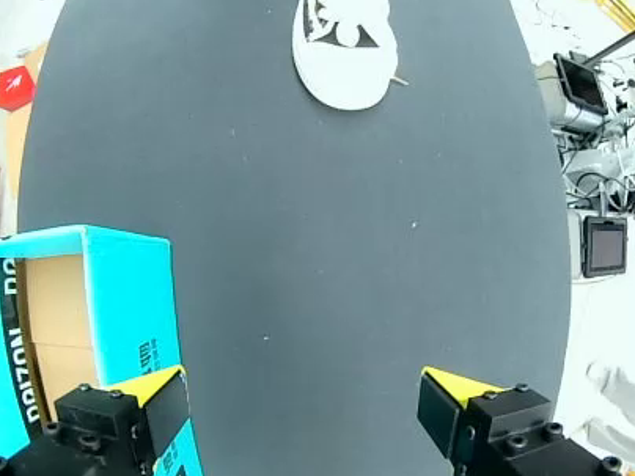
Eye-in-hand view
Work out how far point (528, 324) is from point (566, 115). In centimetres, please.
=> It's about 97.4 centimetres.
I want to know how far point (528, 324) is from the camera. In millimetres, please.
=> Looks like 327 millimetres.
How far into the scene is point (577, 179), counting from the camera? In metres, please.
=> The camera is 0.964 metres from point (577, 179).
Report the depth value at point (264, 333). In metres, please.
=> 0.308 metres, roughly.
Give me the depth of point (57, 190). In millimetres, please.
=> 299 millimetres or so.
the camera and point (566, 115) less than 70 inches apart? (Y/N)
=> Y.
